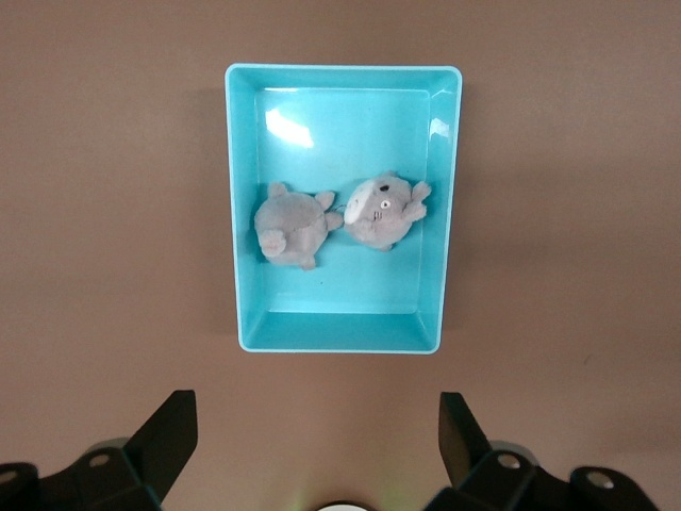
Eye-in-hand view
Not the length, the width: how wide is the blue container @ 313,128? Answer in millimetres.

roughly 246 mm

